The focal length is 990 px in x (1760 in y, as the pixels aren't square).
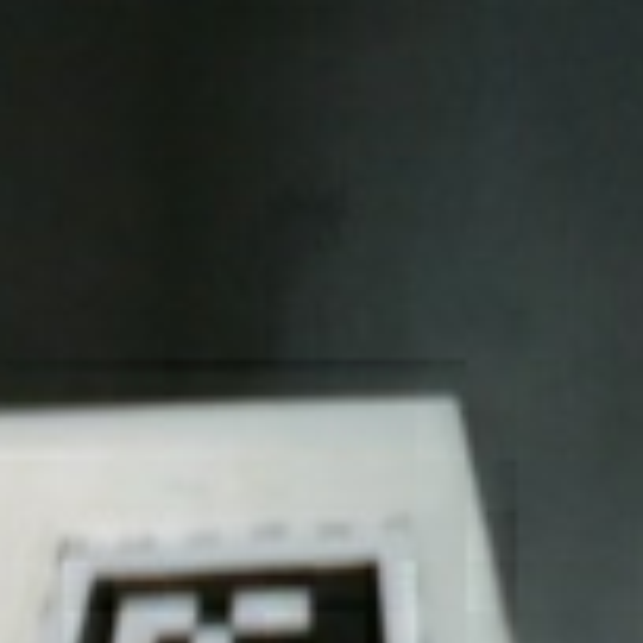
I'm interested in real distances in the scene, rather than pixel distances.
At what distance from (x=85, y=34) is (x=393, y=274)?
0.145ft

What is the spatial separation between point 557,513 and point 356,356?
33mm

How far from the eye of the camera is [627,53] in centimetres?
13.2

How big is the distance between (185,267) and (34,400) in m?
0.02

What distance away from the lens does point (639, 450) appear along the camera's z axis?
0.14 metres

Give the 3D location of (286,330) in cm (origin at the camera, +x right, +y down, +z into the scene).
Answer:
(-0.5, 0.1, 13.6)

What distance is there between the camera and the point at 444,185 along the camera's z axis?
13.4cm

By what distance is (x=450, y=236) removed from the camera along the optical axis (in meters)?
0.14

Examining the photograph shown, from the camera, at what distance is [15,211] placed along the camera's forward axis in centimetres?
13.1

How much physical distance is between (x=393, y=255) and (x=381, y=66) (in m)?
0.01

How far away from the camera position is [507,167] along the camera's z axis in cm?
13.4

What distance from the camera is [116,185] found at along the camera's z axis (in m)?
0.13

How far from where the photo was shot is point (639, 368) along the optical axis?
14.0 cm

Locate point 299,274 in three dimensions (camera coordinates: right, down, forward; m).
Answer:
(-0.003, -0.004, 0.135)

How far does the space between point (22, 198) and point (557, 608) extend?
0.08 m

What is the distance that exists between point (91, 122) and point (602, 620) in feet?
0.27

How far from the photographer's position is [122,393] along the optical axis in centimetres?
13.7

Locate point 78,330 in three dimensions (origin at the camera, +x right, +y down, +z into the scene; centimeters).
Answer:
(-3.3, 0.1, 13.5)
